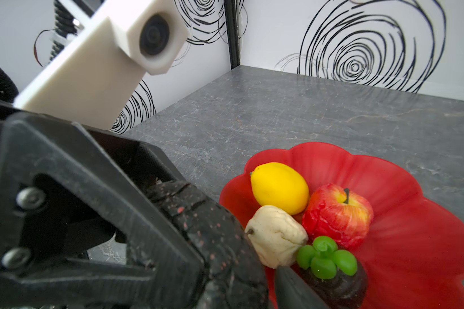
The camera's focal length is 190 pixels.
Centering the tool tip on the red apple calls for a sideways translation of 15 cm right.
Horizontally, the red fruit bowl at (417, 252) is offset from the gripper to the right.
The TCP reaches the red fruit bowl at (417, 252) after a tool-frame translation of 23 cm right, 8 cm down and 8 cm forward.
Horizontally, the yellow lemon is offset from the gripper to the right.
